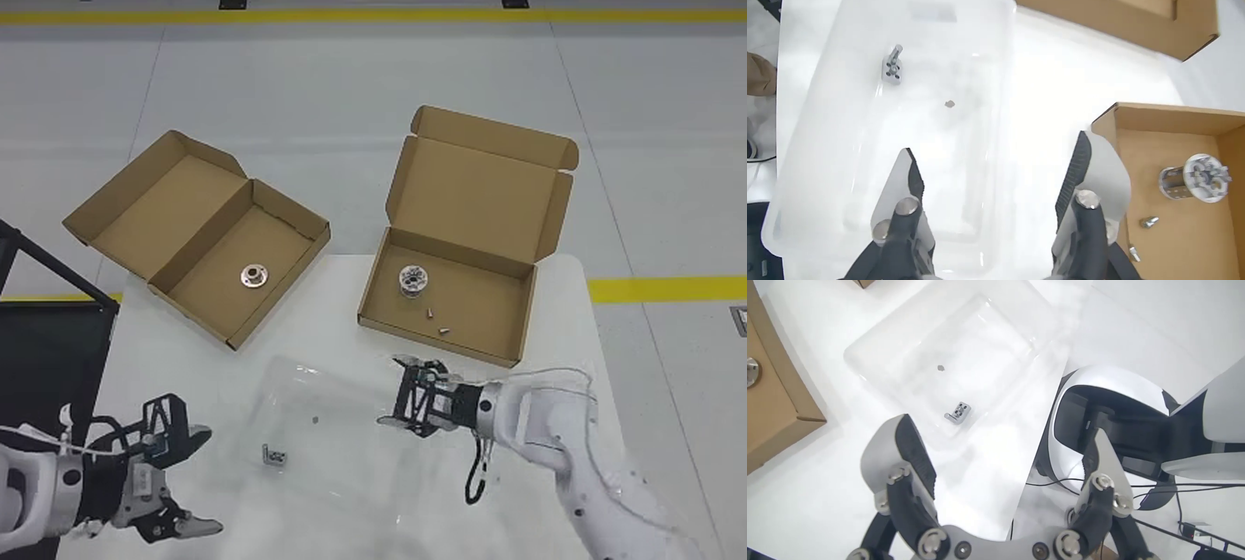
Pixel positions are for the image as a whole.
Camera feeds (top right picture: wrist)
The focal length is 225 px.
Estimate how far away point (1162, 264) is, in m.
0.267
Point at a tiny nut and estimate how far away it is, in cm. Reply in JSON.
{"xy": [949, 105], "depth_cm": 31.5}
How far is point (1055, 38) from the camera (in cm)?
36.7
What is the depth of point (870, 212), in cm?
26.7
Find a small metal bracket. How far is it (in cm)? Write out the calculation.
Position in the image: (891, 68)
Opposite edges: (891, 83), (892, 50)
Size in the image = √((892 − 891)² + (83 − 50)²) = 33 px
Actual size ≈ 4.9 cm
Depth = focal length × actual size / size in the image = 225 × 4.9 / 33 = 33.4 cm
